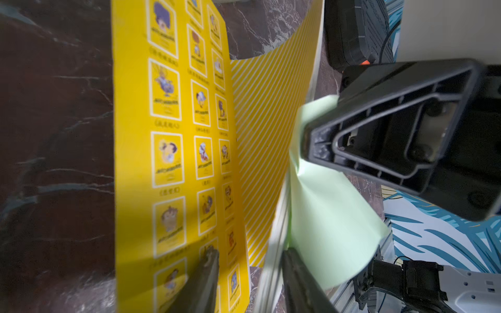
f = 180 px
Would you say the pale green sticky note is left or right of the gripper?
From what I can see, right.

